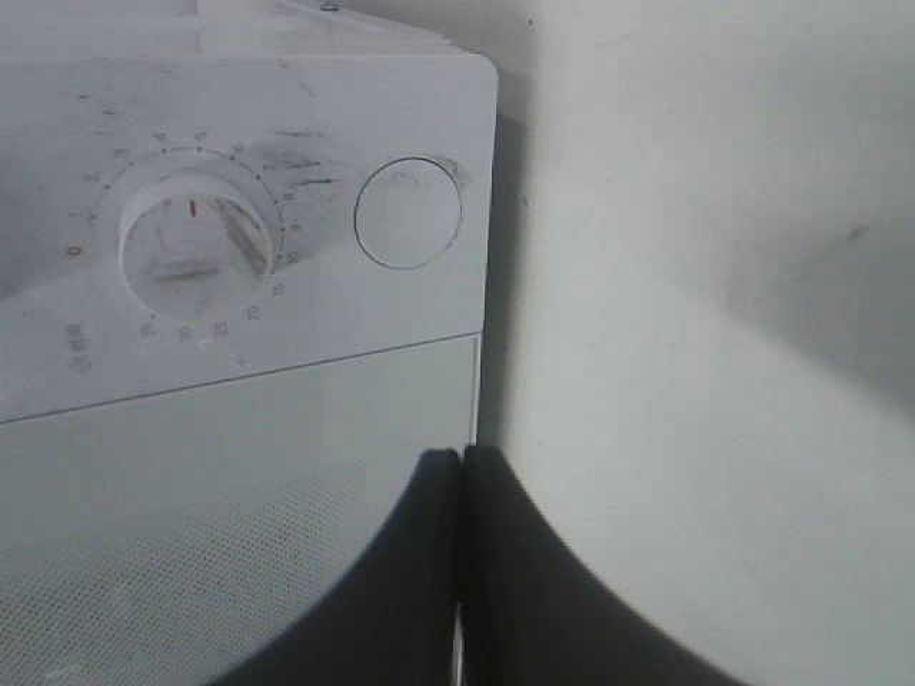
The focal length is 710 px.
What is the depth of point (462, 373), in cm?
25.7
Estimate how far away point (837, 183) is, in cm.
13.9
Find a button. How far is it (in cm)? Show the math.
Pixel: (409, 212)
Edges: (368, 255), (448, 175)
Size in pixels = √((448 − 368)² + (255 − 175)²) = 113 px
True size ≈ 3.5 cm
Distance = focal length × true size / size in pixels = 710 × 3.5 / 113 = 22.0 cm
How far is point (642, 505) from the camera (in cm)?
21.0
